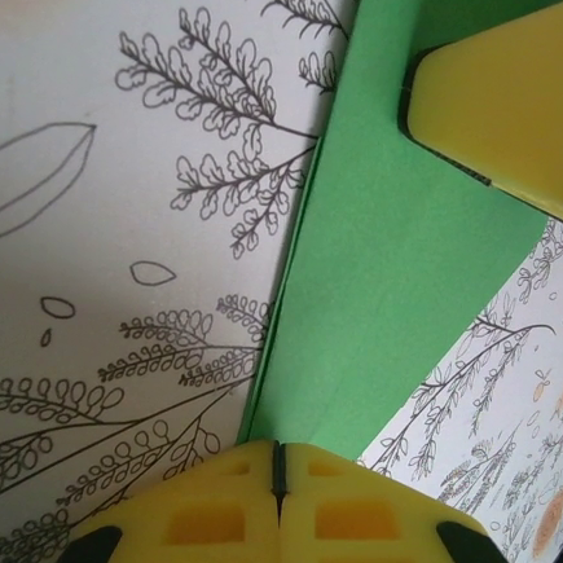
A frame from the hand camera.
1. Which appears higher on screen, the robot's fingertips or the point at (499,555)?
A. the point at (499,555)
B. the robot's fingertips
B
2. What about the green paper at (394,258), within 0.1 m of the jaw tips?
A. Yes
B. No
A
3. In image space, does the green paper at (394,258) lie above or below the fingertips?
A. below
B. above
B
